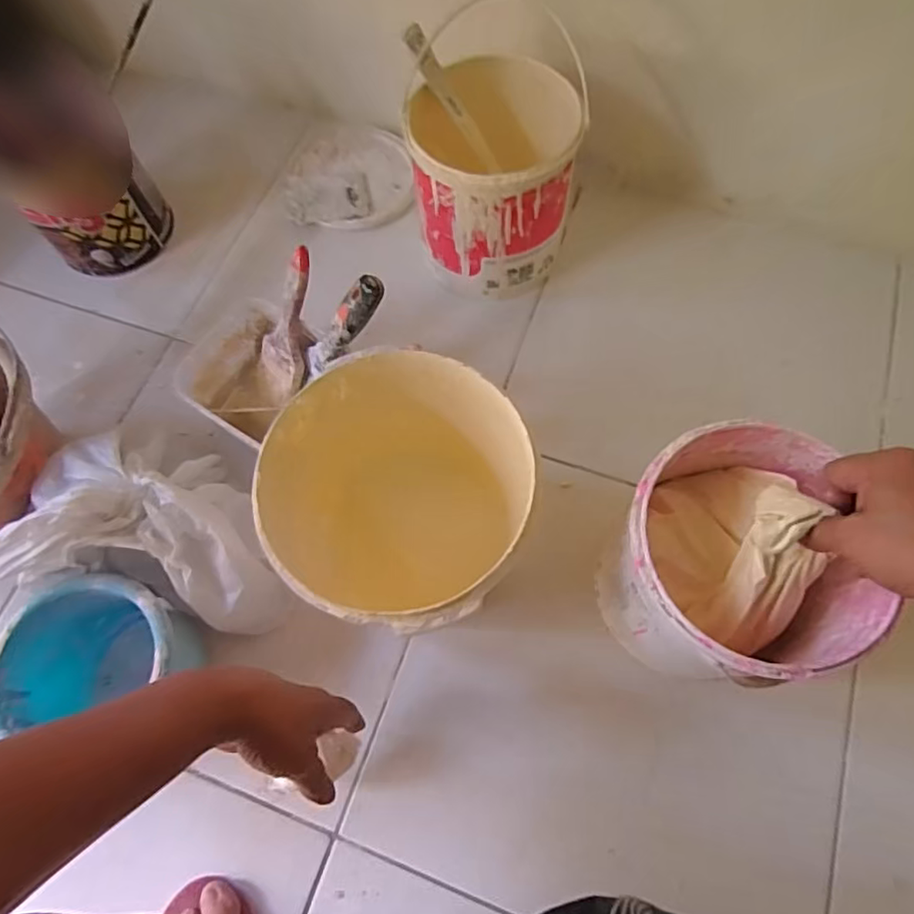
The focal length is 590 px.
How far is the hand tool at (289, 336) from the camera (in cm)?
61.7
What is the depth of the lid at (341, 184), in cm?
79.8
